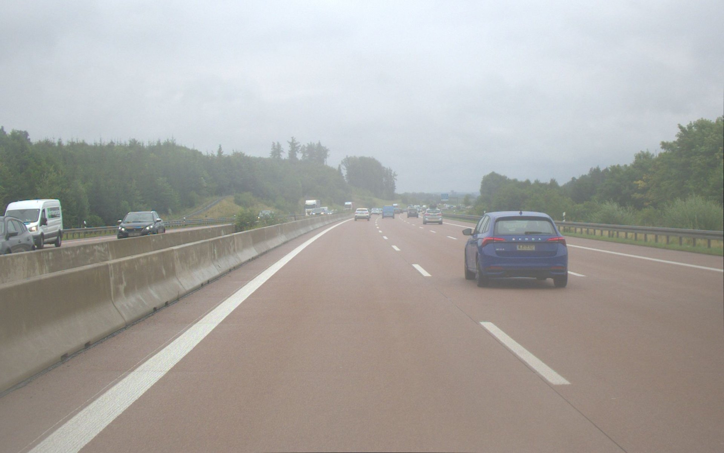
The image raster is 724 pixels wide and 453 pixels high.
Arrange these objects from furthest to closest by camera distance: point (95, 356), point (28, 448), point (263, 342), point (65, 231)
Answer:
point (65, 231) → point (263, 342) → point (95, 356) → point (28, 448)

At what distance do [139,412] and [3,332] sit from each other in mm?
1731

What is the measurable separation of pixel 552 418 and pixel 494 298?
12934mm

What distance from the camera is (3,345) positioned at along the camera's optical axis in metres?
10.7

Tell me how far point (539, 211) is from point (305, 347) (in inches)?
378

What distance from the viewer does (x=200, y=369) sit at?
12402 mm

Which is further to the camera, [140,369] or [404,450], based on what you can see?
[140,369]

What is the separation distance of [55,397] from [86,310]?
137 inches

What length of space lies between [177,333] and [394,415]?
656 centimetres

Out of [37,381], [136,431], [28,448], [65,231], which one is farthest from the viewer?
[65,231]

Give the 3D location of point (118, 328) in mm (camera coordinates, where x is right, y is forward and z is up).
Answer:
(-2822, 15096, -1233)

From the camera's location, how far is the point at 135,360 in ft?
42.6

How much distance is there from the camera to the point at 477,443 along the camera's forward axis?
8.50 meters

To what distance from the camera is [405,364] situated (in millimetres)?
12812

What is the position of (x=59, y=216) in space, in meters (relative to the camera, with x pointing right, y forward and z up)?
(-15.23, 65.49, 0.25)

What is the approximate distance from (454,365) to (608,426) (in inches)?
148

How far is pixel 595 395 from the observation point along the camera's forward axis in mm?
10676

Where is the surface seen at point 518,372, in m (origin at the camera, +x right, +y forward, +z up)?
(1.49, 12.17, -1.41)

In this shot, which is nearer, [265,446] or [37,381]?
[265,446]

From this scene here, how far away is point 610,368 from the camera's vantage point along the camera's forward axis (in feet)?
41.2

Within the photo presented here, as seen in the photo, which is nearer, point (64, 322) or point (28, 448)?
point (28, 448)

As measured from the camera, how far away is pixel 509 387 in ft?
36.1

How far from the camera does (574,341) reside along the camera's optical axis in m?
15.1
